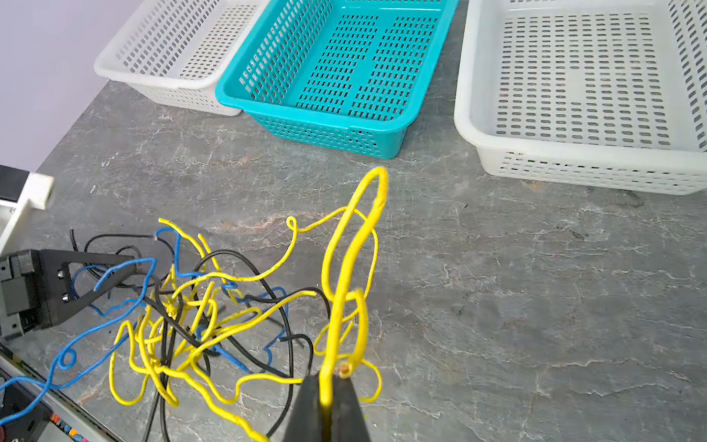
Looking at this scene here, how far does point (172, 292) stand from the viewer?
40.9cm

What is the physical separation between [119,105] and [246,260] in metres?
0.453

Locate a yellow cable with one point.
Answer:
[351, 246]

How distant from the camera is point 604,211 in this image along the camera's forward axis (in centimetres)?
38.7

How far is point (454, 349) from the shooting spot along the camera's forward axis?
35.7cm

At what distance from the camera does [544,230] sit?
38.9 centimetres

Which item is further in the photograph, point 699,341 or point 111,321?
point 111,321

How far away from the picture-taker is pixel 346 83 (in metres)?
0.530

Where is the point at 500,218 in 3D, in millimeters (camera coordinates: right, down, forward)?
(158, -5, 402)

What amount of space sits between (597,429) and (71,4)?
0.988 metres

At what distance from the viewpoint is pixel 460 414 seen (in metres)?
0.335

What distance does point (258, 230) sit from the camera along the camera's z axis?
1.483 feet

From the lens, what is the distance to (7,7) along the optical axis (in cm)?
53.8

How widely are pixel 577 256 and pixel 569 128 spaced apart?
0.476 ft

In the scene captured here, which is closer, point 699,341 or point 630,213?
point 699,341

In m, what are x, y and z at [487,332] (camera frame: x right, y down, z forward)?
(0.126, 0.098, 0.358)

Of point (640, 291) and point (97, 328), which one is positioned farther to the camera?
point (97, 328)

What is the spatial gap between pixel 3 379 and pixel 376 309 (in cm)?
47.0
